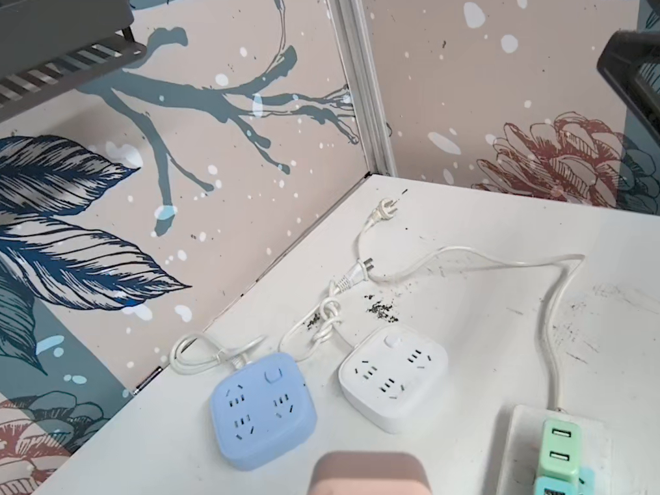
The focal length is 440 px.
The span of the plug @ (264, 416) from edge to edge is 0.100 m.
